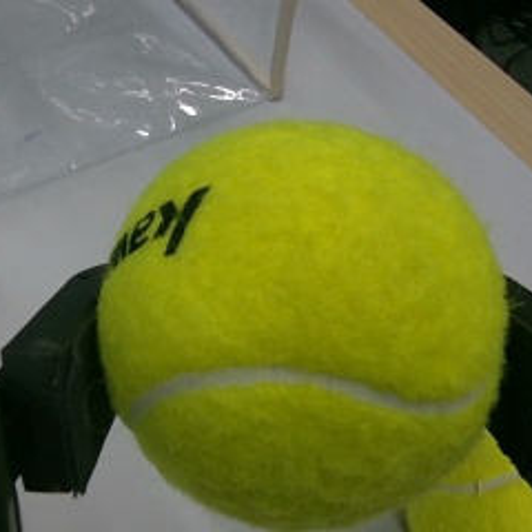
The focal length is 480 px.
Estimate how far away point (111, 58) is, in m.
0.33
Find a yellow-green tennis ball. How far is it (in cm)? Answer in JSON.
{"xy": [302, 304], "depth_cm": 5.7}
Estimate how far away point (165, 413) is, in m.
0.06
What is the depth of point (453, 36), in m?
0.43
